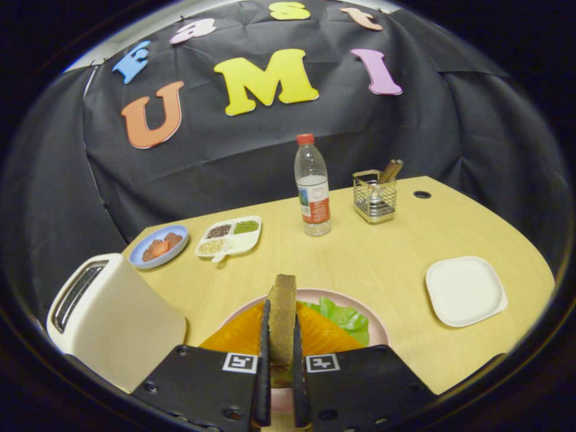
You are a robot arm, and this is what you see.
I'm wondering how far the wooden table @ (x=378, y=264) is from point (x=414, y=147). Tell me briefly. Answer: 0.710 metres or so.
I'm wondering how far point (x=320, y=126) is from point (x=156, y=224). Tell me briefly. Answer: 0.828 metres or so.
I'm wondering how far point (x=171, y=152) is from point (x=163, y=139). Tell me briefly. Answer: 0.080 metres or so.
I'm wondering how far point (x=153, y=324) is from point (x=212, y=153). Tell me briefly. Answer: 0.656 metres or so.
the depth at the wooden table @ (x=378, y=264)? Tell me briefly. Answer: Maybe 0.300 metres.
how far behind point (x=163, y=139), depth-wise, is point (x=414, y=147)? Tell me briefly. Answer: 0.089 metres farther.
